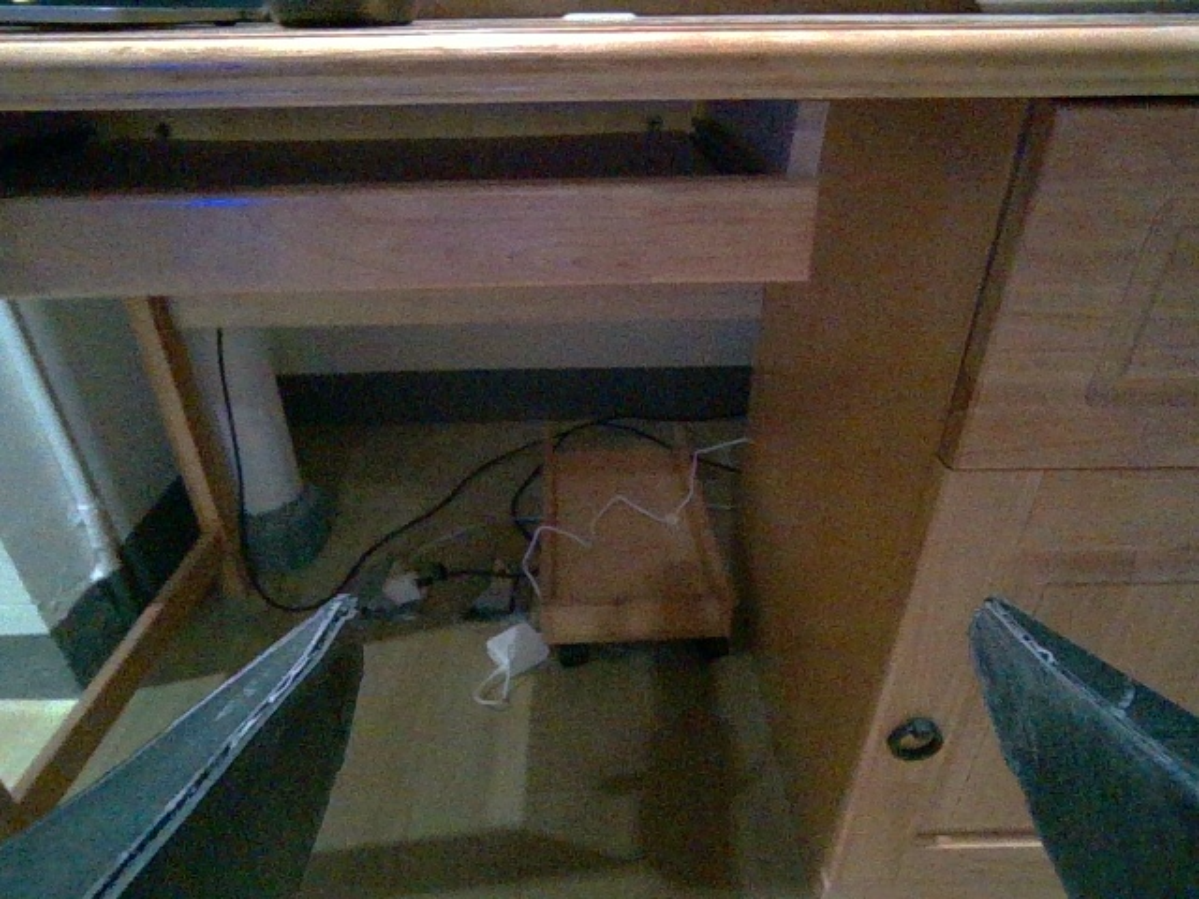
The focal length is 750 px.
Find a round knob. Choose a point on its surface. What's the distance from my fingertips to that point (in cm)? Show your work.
Where the fingertips would meet: pixel (658, 626), depth ≈ 10.0 cm
Round knob: pixel (917, 738), depth ≈ 55.5 cm
Ahead = object depth − fingertip depth = 55.5 − 10.0 = 45.5 cm
Right of the fingertips ≈ 23.0 cm
Down from the fingertips ≈ 18.8 cm
Straight-line distance = √(ahead² + right² + down²) = √(45.5² + 23.0² + 18.8²) = 54.3 cm
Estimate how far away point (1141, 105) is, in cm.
33.1
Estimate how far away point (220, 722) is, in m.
0.074
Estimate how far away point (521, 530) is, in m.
1.158
